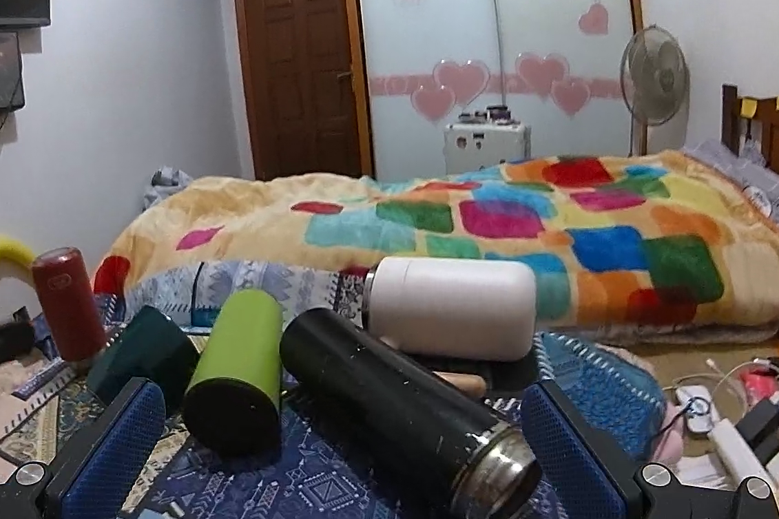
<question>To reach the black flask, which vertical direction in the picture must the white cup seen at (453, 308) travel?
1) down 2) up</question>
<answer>1)</answer>
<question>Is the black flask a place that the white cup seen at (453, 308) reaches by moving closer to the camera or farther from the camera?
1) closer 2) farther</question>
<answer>1)</answer>
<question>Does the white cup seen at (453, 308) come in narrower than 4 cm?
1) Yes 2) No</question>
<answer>2)</answer>
